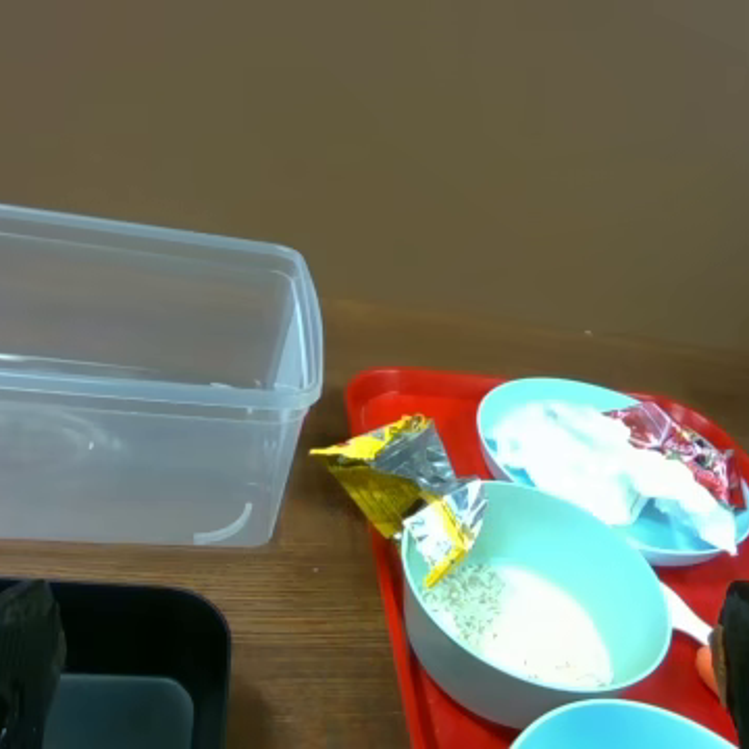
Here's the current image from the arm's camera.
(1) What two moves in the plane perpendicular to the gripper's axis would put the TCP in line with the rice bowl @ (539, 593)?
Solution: 7.3 cm right and 17.3 cm down.
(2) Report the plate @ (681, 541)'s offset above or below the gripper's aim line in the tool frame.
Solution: 18.3 cm down.
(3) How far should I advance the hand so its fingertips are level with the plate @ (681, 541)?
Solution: 23.5 cm.
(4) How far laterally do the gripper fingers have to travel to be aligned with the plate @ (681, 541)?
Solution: 16.5 cm right.
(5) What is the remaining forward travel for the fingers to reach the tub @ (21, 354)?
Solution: 31.0 cm.
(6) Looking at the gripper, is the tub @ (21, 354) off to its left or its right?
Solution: Left.
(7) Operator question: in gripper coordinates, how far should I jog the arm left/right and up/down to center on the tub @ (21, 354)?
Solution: 23.2 cm left and 10.0 cm down.
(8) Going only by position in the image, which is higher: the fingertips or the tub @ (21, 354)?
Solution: The tub @ (21, 354).
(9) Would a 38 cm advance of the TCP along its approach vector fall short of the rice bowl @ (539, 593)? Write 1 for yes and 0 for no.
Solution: 0
